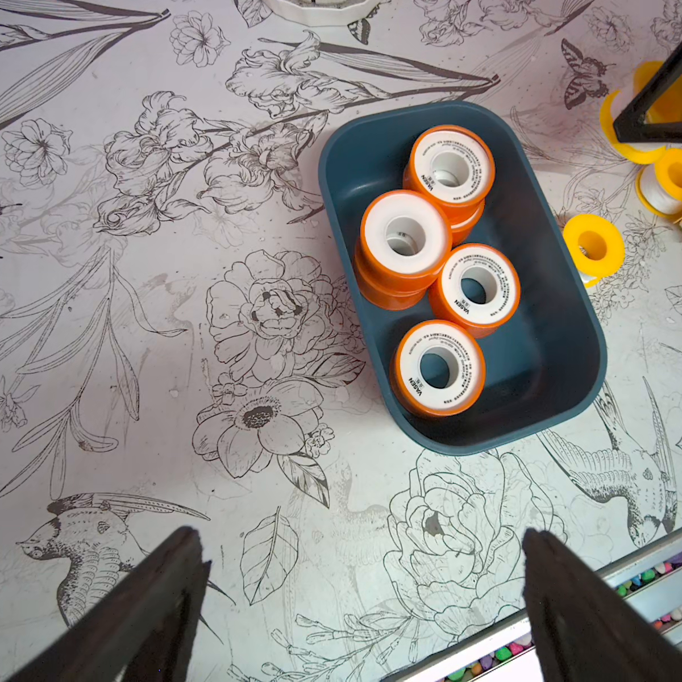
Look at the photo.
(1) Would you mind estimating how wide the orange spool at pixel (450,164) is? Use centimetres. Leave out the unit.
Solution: 7.0
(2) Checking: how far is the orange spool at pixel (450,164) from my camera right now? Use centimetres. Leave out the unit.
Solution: 32.3
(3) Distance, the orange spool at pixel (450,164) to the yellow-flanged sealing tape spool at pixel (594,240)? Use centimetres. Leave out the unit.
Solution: 14.8
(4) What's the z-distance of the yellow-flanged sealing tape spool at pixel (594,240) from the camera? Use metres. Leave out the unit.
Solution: 0.346
